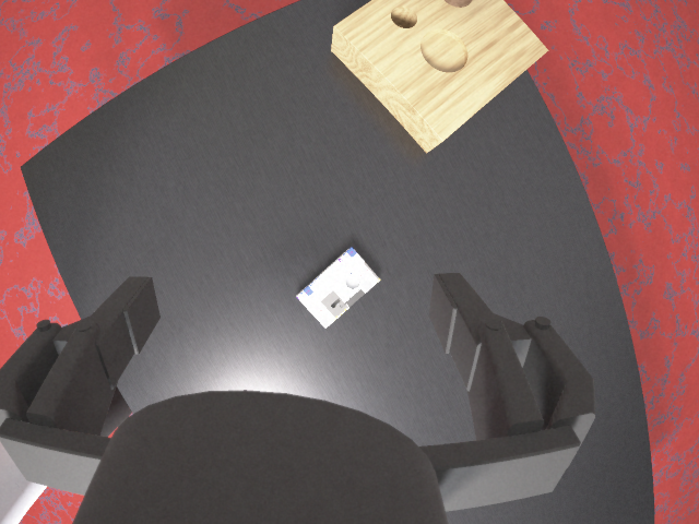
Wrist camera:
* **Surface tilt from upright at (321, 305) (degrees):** 90
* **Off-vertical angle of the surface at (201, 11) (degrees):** 90
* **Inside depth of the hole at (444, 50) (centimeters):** 0.9
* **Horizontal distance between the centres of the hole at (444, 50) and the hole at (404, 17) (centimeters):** 5.0
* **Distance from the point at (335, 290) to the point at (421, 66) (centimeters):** 22.7
